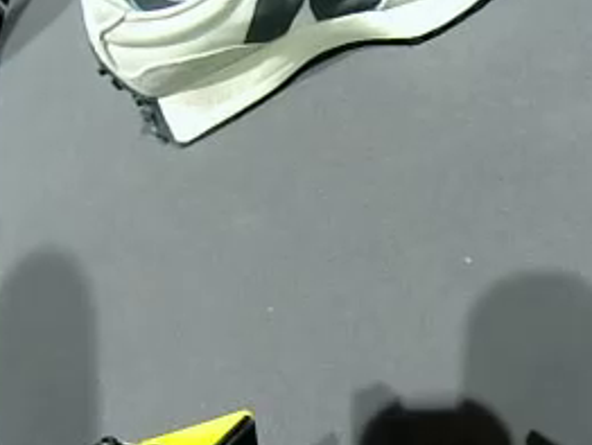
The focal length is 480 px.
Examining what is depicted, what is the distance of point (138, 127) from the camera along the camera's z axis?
0.32 metres

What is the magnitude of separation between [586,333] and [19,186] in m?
0.41

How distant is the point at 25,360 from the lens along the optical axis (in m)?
0.29

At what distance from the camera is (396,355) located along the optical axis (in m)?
0.21

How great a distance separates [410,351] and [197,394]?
0.368 ft

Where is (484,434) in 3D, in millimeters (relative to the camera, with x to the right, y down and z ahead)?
(78, 93, 181)

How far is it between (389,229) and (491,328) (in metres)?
0.07

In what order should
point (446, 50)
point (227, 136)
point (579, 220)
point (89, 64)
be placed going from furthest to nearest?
point (89, 64), point (227, 136), point (446, 50), point (579, 220)

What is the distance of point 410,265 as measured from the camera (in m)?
0.22

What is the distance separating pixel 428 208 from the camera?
0.23 meters

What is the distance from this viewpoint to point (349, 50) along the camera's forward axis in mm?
281

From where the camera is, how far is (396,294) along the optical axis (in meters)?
0.22

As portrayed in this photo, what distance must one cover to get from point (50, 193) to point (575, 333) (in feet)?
1.16

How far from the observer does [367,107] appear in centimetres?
26.1

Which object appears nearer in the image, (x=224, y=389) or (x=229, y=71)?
(x=224, y=389)

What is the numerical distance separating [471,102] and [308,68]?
10.2 centimetres

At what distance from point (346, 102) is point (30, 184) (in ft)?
0.86

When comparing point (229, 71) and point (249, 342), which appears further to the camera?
point (229, 71)

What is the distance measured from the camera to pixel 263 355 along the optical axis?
230 millimetres

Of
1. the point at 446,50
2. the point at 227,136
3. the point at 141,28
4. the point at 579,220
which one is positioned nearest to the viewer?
the point at 579,220

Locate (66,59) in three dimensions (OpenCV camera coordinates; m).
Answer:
(-0.223, -0.148, 0.395)

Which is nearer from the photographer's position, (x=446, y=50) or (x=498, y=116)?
(x=498, y=116)

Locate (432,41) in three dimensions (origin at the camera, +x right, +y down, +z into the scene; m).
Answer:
(0.076, -0.109, 0.264)
